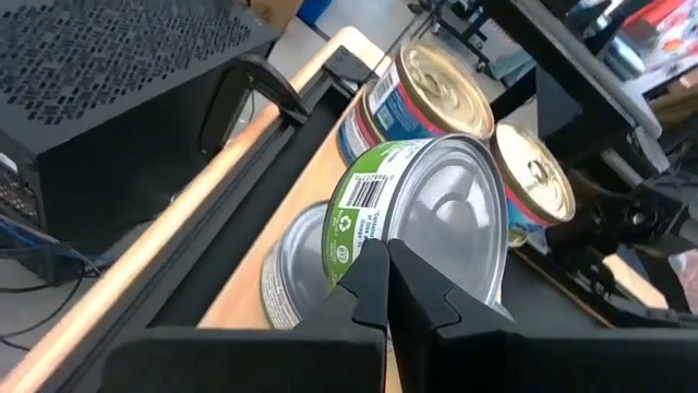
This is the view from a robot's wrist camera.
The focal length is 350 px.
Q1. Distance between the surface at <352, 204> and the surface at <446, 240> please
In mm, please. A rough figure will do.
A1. 45 millimeters

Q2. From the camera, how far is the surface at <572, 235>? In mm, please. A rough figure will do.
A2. 426 millimeters

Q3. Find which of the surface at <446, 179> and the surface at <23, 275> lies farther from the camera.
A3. The surface at <23, 275>

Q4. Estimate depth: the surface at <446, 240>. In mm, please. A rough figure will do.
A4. 142 millimeters

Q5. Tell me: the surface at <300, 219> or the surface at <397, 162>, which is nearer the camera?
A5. The surface at <397, 162>

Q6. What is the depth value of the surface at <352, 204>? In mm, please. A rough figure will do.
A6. 123 millimeters

